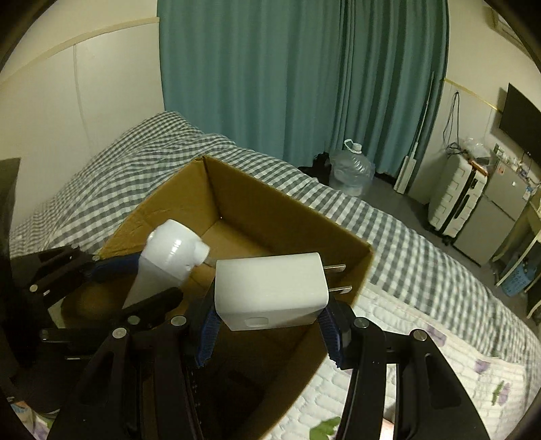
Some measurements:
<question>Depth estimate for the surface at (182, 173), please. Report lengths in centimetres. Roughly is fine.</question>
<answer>18cm</answer>
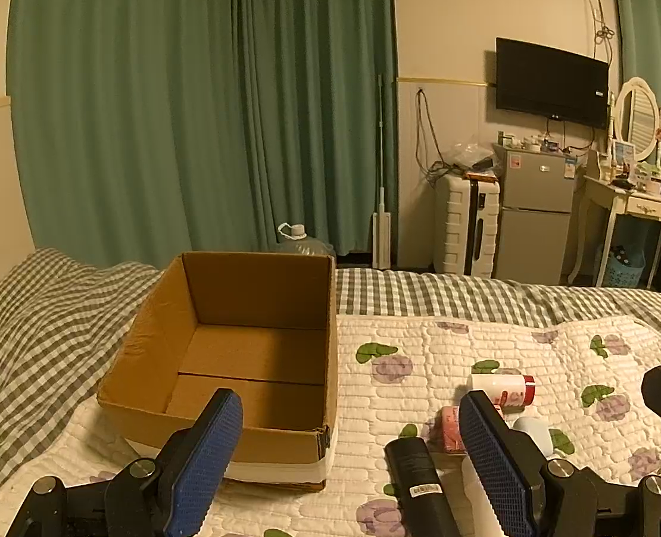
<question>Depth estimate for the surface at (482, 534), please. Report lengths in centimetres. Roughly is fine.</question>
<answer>22cm</answer>
